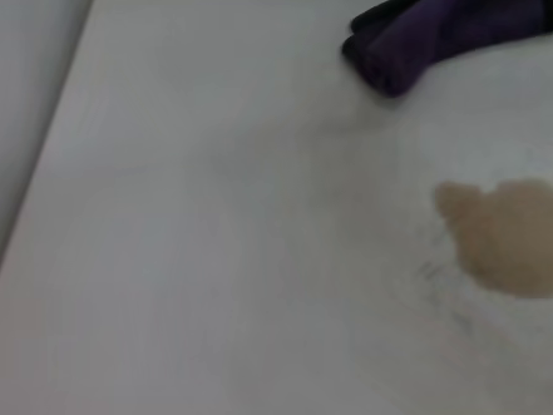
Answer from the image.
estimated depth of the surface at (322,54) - 494 millimetres
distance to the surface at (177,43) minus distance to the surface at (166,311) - 118 millimetres
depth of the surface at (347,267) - 406 millimetres
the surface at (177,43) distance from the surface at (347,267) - 227 millimetres
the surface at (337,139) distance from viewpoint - 453 millimetres
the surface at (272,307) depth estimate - 405 millimetres
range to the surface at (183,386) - 394 millimetres
